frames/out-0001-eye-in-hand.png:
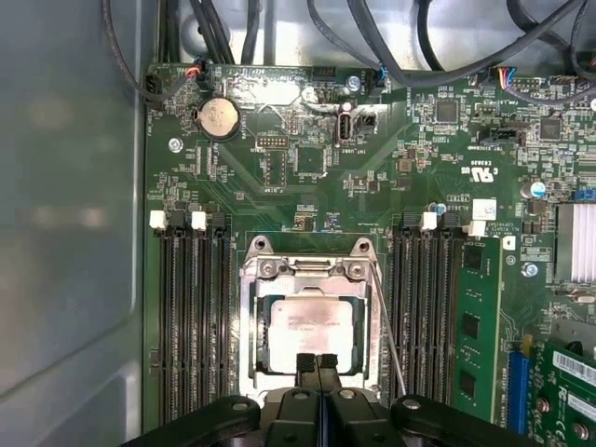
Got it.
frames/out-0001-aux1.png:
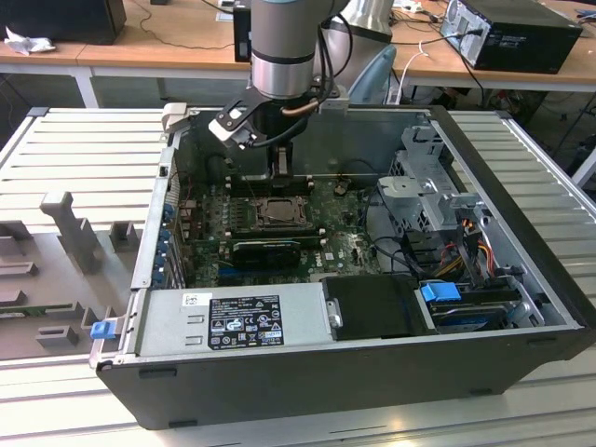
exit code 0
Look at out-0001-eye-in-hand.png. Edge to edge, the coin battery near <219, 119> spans 21 mm.
